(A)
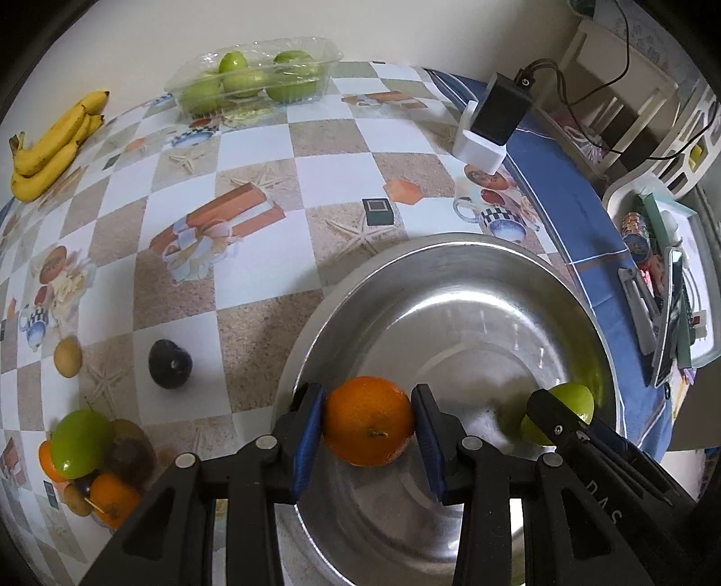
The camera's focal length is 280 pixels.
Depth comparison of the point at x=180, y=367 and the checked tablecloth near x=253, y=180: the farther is the checked tablecloth near x=253, y=180.
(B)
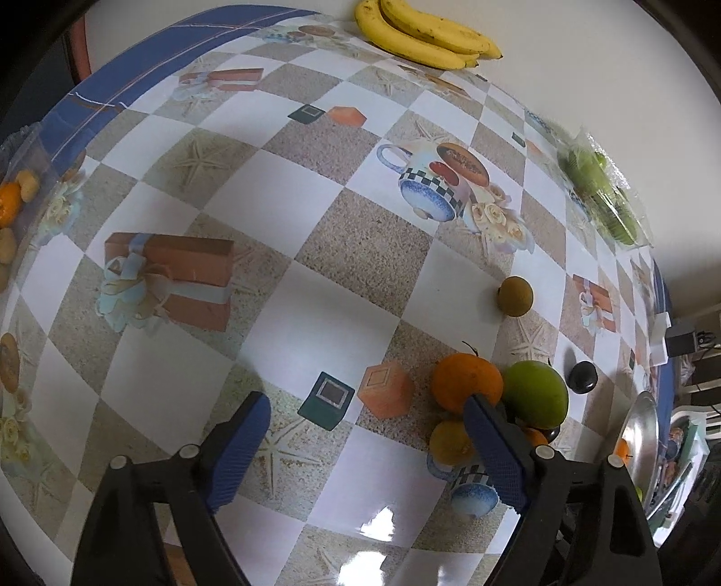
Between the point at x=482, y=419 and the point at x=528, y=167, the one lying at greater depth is the point at x=528, y=167.
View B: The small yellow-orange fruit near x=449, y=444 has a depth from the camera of 124 mm.
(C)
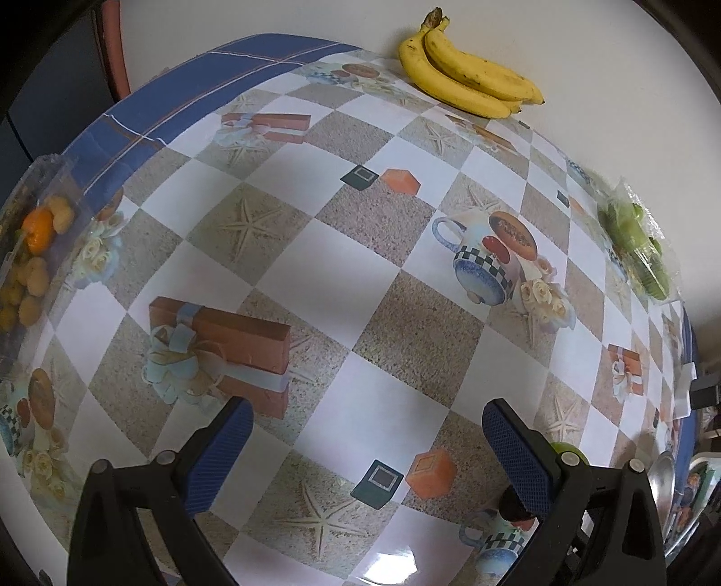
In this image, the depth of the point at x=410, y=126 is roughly 226 mm.
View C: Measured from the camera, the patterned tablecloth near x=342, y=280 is 164 mm away.
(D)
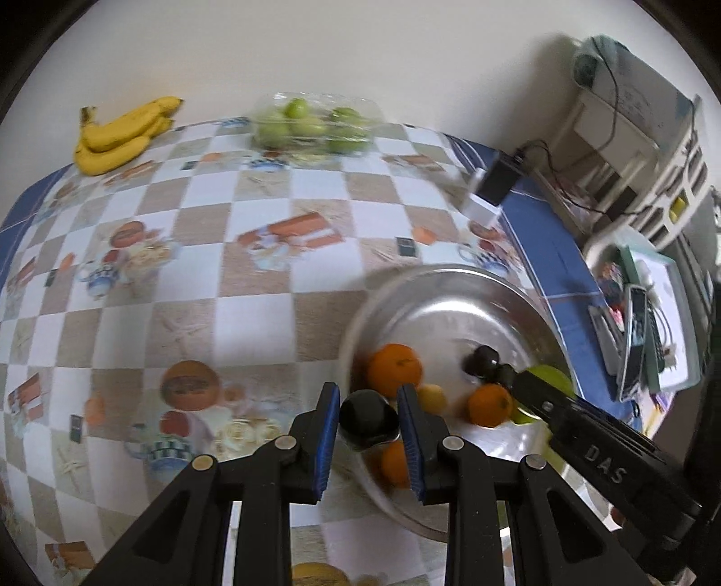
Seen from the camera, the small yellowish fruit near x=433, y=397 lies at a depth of 196 mm.
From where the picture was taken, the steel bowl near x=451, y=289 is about 250 mm away.
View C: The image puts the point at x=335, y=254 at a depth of 168 mm.
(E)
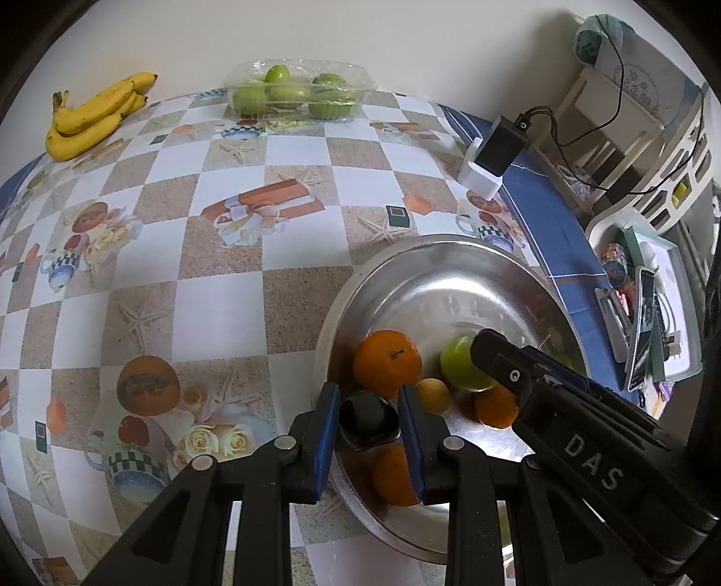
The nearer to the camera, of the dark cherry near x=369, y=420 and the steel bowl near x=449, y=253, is the dark cherry.
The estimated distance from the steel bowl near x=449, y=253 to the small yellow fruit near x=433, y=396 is 110 mm.
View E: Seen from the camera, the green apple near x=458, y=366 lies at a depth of 168 mm.
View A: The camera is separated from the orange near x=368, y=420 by 101 mm.
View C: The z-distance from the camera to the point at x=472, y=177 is 217 mm.
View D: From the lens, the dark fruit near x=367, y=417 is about 118 mm away.
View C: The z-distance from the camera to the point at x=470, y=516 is 131 mm.
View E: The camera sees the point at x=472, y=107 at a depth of 417 mm.
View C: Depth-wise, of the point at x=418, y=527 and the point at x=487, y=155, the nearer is the point at x=418, y=527.
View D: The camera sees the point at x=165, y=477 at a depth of 141 mm.
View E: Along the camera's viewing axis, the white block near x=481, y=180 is 279 mm out.
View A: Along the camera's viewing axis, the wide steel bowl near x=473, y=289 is 175 mm out.
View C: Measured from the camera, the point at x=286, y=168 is 183 mm away.
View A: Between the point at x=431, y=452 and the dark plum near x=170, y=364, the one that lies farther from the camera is the dark plum near x=170, y=364.
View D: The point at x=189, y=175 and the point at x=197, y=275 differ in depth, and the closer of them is the point at x=197, y=275.
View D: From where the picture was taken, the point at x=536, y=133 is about 461 mm away.
